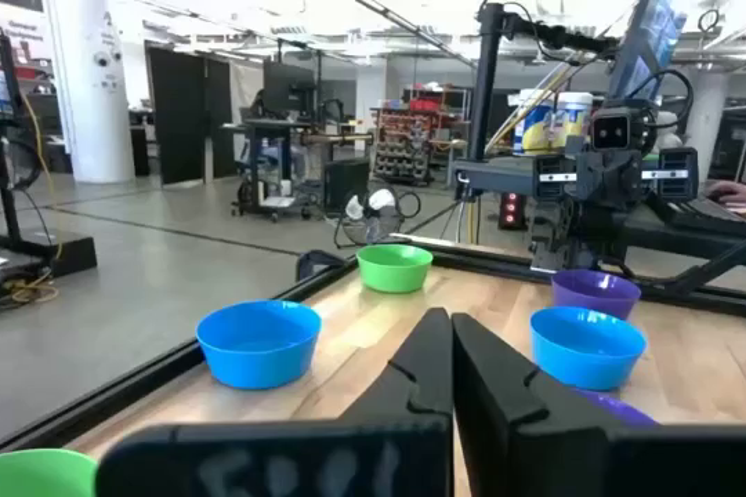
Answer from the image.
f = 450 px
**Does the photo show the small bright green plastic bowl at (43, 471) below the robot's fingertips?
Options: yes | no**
yes

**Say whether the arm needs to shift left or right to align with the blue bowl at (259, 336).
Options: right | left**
left

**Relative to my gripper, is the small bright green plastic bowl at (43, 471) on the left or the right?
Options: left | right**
left

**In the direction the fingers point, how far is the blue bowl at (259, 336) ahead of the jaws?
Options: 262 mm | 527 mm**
262 mm

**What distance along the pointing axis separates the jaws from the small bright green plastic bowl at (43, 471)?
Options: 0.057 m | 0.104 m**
0.104 m

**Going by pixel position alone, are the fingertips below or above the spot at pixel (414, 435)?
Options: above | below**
above

